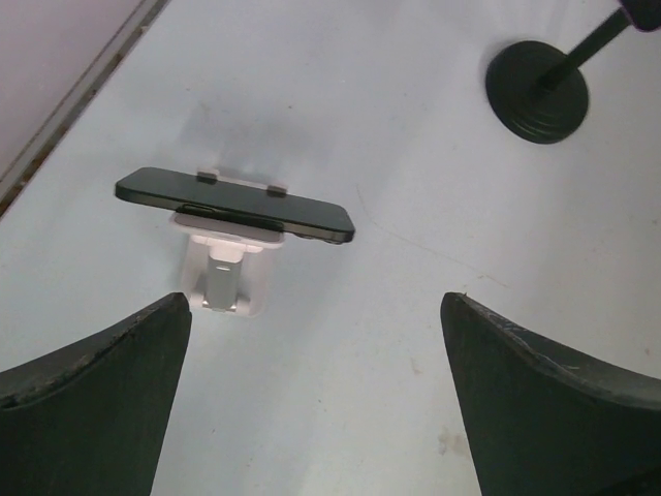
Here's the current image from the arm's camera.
Is the dark phone near <170, 190> right of the gripper or left of it? Tell me briefly. Answer: That's left.
What forward advance puts the fingertips level with the dark phone near <170, 190>, in mm? Tell me briefly. Answer: Still 116 millimeters.
